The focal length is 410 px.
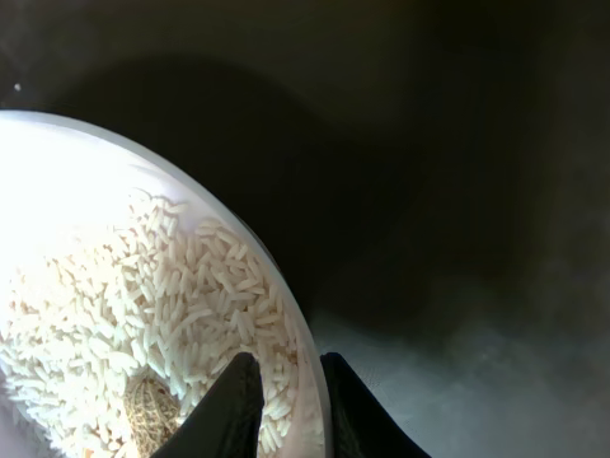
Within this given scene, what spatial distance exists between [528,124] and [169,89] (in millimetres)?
95

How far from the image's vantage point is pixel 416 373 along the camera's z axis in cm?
11.6

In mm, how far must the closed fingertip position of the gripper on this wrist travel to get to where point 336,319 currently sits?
27

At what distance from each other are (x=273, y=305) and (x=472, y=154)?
64 mm

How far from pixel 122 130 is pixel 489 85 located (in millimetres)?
100

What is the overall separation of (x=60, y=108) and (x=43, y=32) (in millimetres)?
22

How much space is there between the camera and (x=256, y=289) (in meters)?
0.107

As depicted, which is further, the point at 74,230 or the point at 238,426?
the point at 74,230

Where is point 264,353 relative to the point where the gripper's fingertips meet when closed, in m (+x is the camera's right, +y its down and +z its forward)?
(-0.004, -0.002, 0.012)

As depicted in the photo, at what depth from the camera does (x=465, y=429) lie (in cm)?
11.6

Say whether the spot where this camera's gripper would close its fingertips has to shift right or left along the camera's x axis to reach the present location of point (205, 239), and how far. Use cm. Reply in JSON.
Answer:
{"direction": "left", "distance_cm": 2.0}

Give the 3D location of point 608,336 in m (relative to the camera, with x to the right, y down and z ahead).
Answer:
(0.078, 0.028, 0.109)

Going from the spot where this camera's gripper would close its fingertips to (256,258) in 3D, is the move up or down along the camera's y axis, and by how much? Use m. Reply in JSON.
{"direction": "up", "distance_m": 0.026}

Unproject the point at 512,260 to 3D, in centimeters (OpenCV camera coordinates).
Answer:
(5.4, 0.8, 11.0)

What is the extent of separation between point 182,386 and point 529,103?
116 millimetres

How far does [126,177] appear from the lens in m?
0.105

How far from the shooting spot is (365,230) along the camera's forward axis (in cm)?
11.3

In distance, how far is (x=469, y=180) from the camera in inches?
4.27

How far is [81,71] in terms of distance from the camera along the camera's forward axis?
116 mm

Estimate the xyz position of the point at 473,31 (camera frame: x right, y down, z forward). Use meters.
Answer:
(0.042, -0.049, 0.105)

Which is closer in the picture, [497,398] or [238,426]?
[238,426]

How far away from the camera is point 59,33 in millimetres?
115

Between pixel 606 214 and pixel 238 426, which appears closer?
pixel 238 426

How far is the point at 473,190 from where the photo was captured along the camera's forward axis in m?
0.109

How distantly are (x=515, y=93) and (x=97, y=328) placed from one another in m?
0.127
